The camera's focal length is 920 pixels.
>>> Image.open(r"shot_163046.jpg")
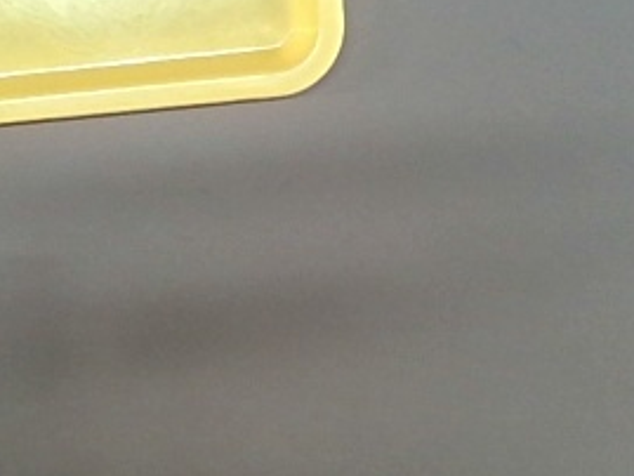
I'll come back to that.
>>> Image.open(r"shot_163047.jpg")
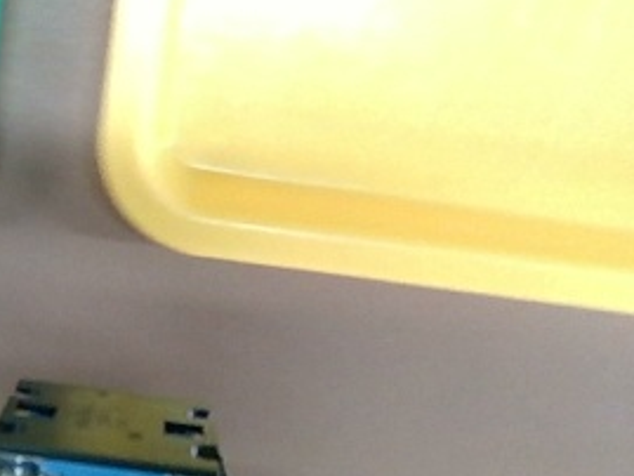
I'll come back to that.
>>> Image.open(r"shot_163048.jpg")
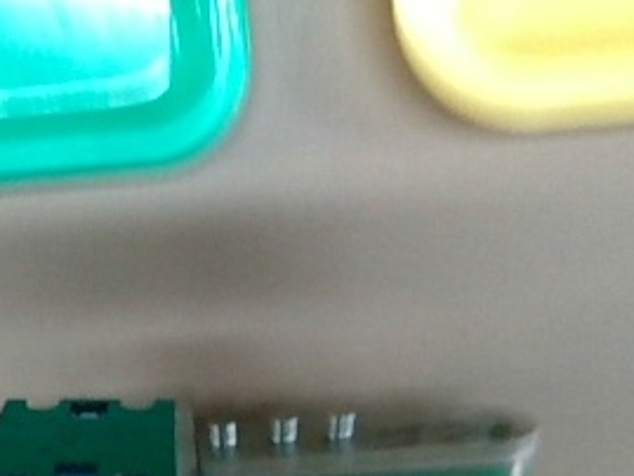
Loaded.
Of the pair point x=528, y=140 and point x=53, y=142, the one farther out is point x=528, y=140.
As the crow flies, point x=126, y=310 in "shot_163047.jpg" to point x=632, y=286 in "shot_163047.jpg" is 7 in.
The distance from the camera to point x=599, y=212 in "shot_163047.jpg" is 14 in.
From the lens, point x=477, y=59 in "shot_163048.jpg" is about 10 in away.
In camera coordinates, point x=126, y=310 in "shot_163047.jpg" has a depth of 13 in.
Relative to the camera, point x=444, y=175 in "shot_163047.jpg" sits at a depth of 13 in.
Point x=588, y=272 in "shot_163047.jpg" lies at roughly 13 in from the camera.
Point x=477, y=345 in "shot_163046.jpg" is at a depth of 23 in.
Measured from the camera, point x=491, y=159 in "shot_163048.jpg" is 11 in away.
